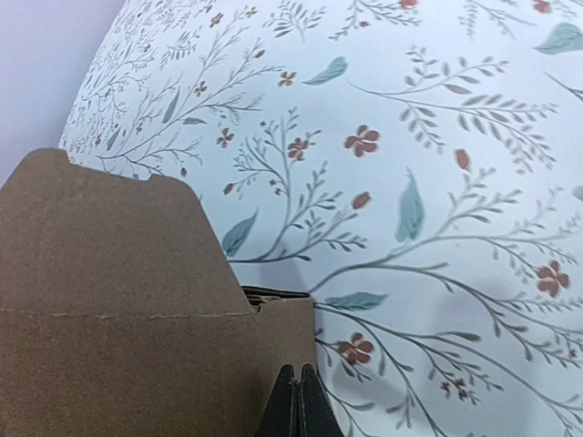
Depth reading at the surface at column 510, row 145?
10.6 cm.
Depth reading at the surface at column 343, row 116?
15.1 cm.
Depth reading at the surface at column 152, row 148?
24.1 cm.
Depth reading at the surface at column 53, row 68?
42.5 cm.
Depth reading at the surface at column 61, row 44?
42.1 cm.
Depth reading at the surface at column 403, row 162?
13.1 cm.
